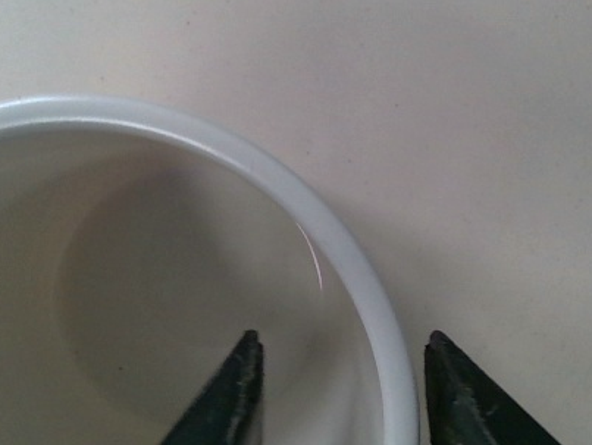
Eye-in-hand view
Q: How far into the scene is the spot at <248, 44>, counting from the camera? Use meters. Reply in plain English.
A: The range from the camera to the spot at <248, 44> is 0.162 m.
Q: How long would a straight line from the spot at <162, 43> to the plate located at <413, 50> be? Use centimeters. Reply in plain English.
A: The 3D distance between the spot at <162, 43> and the plate located at <413, 50> comes to 7.0 cm.
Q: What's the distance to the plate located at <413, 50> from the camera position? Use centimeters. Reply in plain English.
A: Seen from the camera, the plate located at <413, 50> lies at a depth of 16.2 cm.
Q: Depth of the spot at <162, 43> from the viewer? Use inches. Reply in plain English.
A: The spot at <162, 43> lies at roughly 6.4 in from the camera.
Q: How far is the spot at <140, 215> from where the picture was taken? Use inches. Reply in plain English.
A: Relative to the camera, the spot at <140, 215> sits at a depth of 6.4 in.
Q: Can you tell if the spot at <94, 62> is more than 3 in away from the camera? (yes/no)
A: yes
